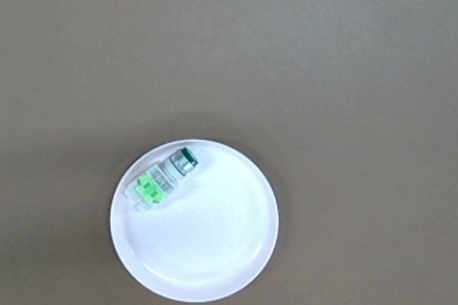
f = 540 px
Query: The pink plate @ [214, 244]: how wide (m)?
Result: approximately 0.183 metres
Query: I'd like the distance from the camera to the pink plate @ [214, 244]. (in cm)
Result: approximately 61.3 centimetres
